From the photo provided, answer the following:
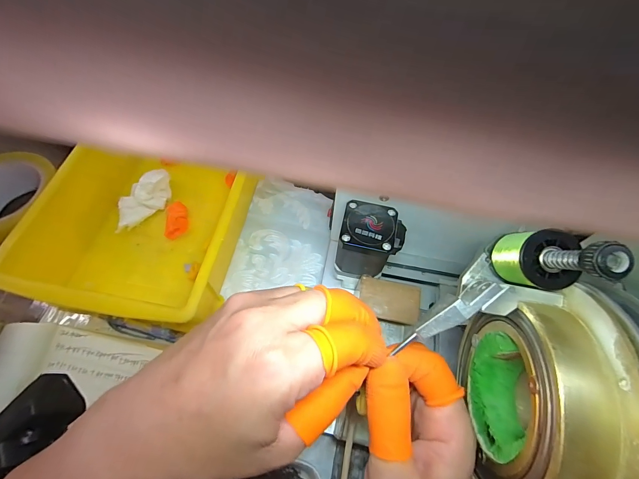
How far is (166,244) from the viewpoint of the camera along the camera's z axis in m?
0.349

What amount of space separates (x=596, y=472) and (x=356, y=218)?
0.182 metres

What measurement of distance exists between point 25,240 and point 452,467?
0.351m

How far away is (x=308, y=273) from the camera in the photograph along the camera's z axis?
13.66 inches

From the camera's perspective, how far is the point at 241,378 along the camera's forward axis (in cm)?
11.3

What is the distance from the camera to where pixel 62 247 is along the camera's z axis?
0.297 meters

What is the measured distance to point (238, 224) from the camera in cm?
37.1

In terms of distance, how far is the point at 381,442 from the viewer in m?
0.148

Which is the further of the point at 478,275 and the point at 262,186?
the point at 262,186

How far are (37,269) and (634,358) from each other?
1.285 ft

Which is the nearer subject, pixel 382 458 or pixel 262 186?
pixel 382 458

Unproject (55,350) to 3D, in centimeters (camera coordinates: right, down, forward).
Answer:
(-23.5, 9.9, 28.7)

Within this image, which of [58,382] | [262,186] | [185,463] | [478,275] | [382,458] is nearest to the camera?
[185,463]

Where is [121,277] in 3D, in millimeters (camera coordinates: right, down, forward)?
(-199, 38, 323)

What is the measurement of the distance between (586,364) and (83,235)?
389 millimetres

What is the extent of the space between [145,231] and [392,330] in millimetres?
279

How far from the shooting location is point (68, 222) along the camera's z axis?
305mm

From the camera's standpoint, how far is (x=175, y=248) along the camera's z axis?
1.152ft

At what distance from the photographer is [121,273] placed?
325mm

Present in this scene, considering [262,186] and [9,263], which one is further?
[262,186]

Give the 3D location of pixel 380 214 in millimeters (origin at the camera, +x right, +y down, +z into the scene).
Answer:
(48, -20, 254)

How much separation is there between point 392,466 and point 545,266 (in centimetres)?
11.3

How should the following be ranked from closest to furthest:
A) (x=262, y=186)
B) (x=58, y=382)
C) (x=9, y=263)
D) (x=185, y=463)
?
1. (x=185, y=463)
2. (x=58, y=382)
3. (x=9, y=263)
4. (x=262, y=186)
